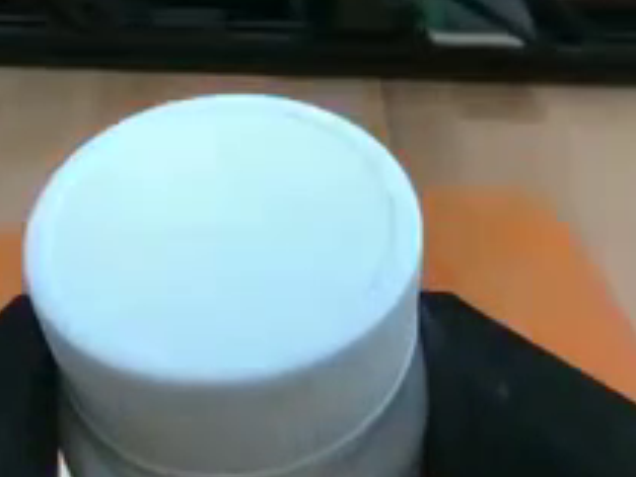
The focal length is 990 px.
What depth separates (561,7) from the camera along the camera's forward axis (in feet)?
1.644

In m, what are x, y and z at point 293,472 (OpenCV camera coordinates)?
(-0.003, 0.023, 0.101)

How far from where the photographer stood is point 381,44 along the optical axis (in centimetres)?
48.7

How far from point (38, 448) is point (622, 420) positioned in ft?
0.154

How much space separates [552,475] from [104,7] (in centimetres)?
44.1

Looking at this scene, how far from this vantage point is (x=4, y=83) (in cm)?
48.0

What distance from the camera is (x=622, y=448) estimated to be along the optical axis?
0.076 meters

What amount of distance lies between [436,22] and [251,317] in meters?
0.418

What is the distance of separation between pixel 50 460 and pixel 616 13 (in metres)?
0.494

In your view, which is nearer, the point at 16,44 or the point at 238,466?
the point at 238,466

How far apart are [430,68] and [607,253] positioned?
138 mm

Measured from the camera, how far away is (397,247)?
0.337 ft

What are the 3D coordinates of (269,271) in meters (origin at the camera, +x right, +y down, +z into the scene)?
(-0.005, 0.003, 0.100)

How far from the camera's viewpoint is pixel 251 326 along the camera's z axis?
0.313 feet

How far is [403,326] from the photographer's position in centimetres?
10.3

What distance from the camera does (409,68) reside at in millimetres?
495

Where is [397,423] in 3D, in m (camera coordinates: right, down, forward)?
(0.008, 0.019, 0.105)

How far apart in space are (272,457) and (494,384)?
0.93 inches

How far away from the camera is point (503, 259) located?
1.054ft
